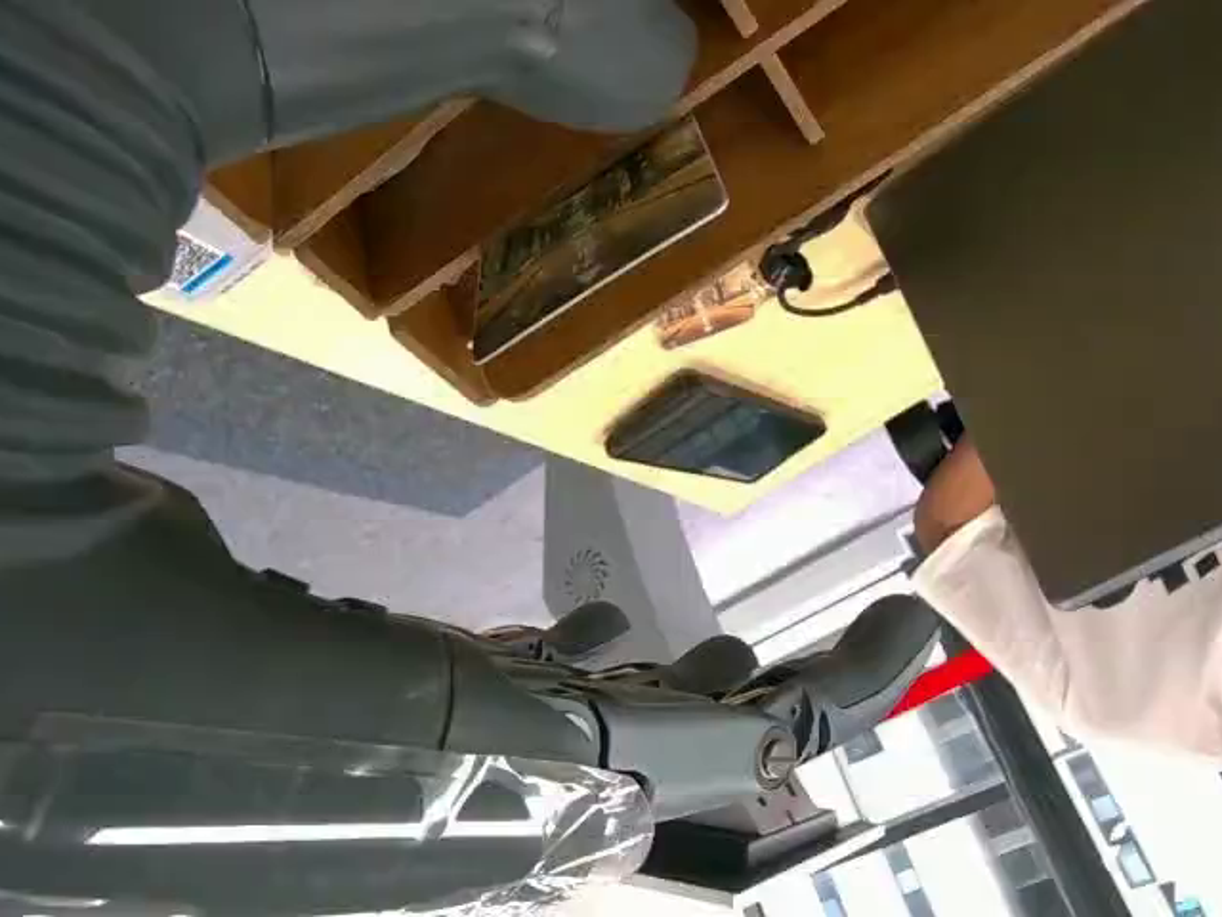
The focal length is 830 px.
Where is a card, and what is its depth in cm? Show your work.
Pixel: (598, 230)
Endpoints: (476, 306), (711, 159)
Size in pixels = √((711 − 476)² + (306 − 159)²) = 277 px
Actual size ≈ 5.3 cm
Depth = focal length × actual size ÷ size in pixels = 830 × 5.3 ÷ 277 = 15.9 cm
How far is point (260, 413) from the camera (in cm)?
144.2
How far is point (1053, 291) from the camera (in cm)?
28.2
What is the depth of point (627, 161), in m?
0.167
